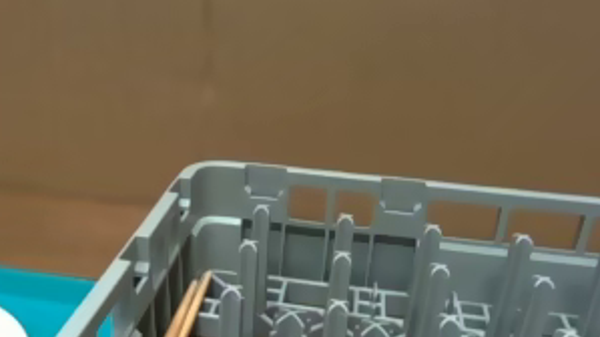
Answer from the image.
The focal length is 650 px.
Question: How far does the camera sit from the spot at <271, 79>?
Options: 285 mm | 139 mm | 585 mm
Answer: 585 mm

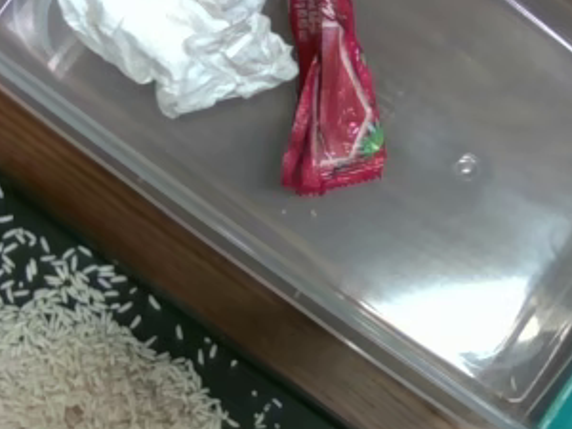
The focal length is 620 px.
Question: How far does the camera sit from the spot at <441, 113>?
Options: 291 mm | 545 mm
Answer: 291 mm

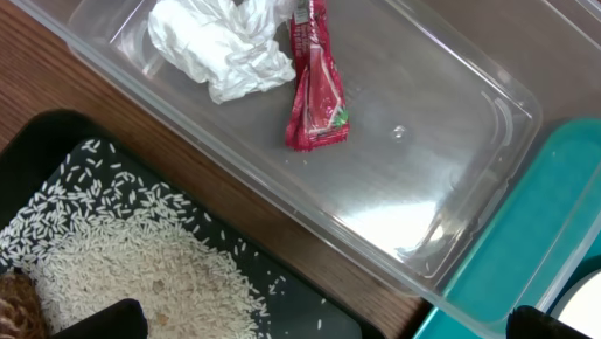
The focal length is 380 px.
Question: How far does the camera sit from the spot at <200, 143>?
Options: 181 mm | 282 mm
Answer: 282 mm

